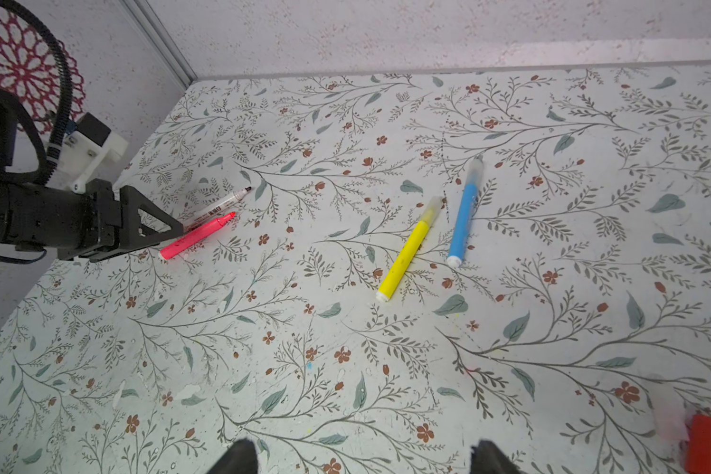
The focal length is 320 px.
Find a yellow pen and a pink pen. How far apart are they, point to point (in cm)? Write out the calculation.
Yellow pen: at (388, 288), depth ≈ 33.7 cm
Pink pen: at (217, 224), depth ≈ 46.0 cm
Gap across the image ≈ 25.2 cm
Depth gap = 46.0 - 33.7 = 12.3 cm
Straight-line distance = √(gap across the image² + depth gap²) = √(25.2² + 12.3²) = 28.0 cm
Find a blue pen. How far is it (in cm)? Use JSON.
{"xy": [473, 179], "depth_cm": 37.7}
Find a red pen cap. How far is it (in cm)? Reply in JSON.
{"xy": [707, 430], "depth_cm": 21.9}
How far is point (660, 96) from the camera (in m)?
0.367
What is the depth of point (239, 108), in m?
0.602
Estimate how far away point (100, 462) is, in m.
0.350
